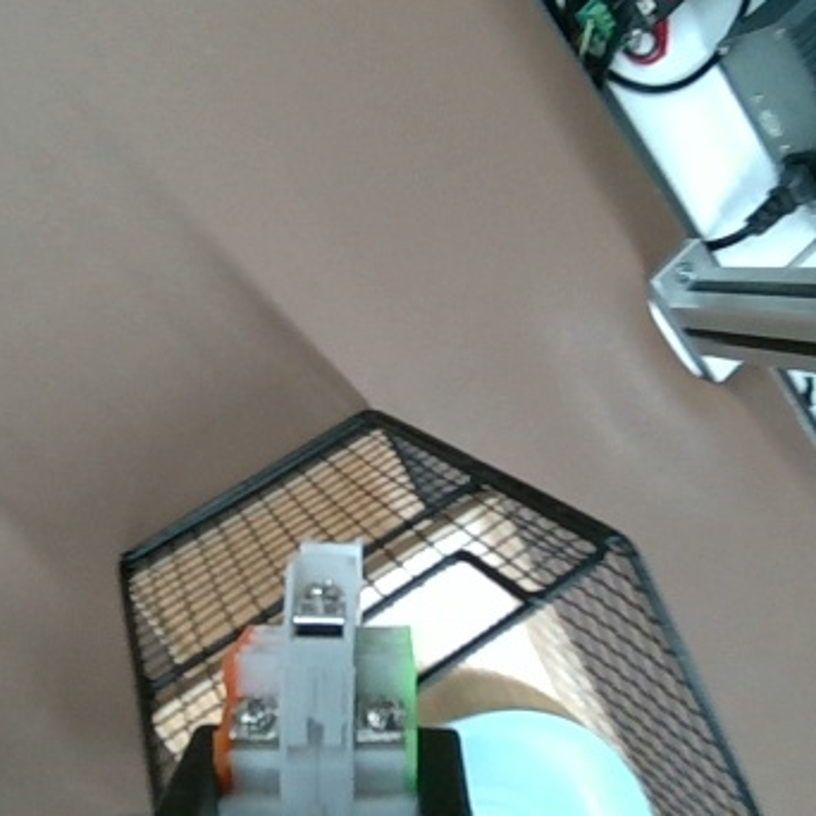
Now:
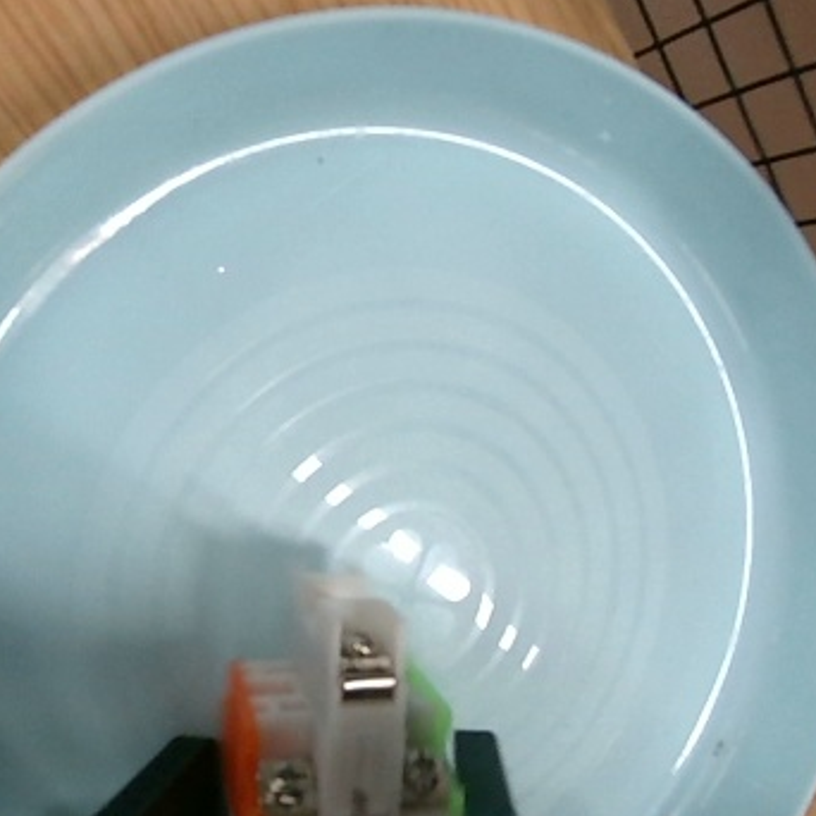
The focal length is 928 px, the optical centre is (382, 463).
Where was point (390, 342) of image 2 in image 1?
hidden
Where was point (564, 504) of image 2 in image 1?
out of view
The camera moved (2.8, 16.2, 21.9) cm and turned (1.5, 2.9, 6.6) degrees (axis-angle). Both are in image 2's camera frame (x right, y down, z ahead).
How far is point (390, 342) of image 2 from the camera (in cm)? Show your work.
Same point in image 1: hidden, so can't triangulate
Estimated depth ≈ 15.2 cm
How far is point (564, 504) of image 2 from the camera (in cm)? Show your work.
Same point in image 1: out of view, so can't triangulate
Estimated depth ≈ 16.8 cm
